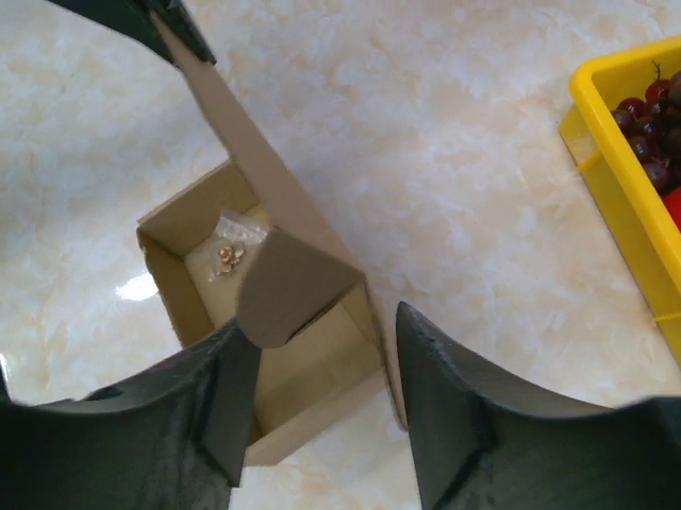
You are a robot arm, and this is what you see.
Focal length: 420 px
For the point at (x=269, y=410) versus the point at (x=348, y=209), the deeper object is the point at (x=348, y=209).
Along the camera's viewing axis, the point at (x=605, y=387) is 294mm out.
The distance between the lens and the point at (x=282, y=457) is 278mm.
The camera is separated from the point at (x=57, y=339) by 317mm.
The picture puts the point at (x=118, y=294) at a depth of 325mm.
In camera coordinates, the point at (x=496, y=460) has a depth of 66mm.
